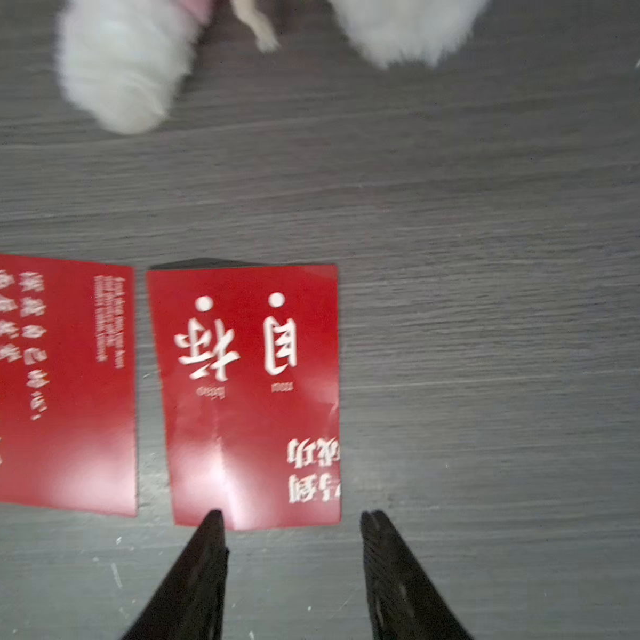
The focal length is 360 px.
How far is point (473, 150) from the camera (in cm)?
16.4
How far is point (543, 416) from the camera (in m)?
0.188
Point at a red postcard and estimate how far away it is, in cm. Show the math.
Position in the image: (42, 316)
Edge pixels: (41, 258), (43, 506)
Size in the image = √((43 - 41)² + (506 - 258)²) = 248 px
Physical size ≈ 13.6 cm
Distance from the camera = focal length × physical size / size in the image = 360 × 13.6 / 248 = 19.7 cm
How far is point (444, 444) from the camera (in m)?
0.193
